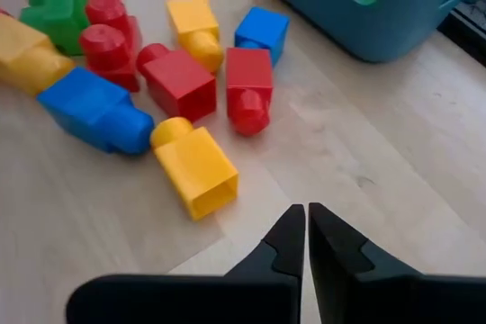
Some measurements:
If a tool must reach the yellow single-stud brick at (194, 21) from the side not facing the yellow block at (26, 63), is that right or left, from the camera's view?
right
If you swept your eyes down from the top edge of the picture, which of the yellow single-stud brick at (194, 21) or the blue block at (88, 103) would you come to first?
the yellow single-stud brick
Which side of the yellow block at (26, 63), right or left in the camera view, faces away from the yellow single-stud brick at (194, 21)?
left
